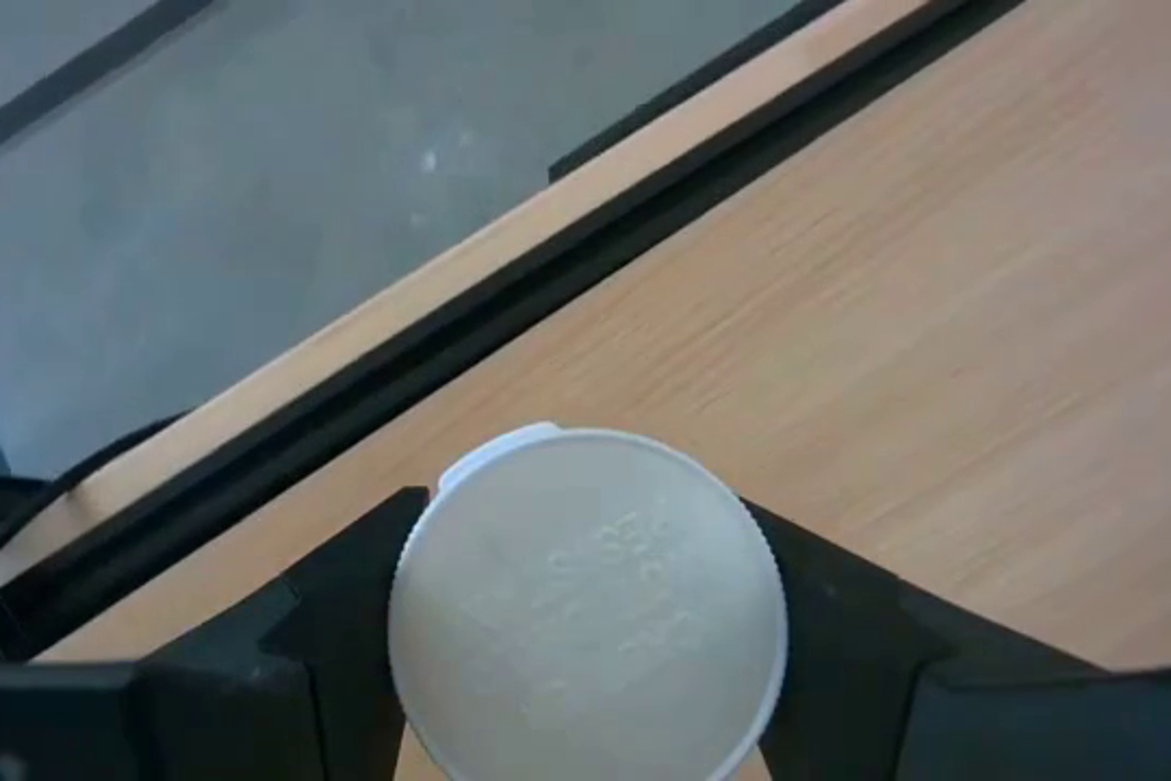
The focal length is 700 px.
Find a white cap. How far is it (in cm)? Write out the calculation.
Location: (590, 597)
Edge pixels: (391, 602), (783, 602)
Apparent size = 783 - 391 = 392 px
Physical size ≈ 4.4 cm
Depth = focal length · physical size / apparent size = 700 · 4.4 / 392 = 7.9 cm
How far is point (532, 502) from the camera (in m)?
0.079
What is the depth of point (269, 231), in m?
1.172
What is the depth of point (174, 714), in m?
0.040
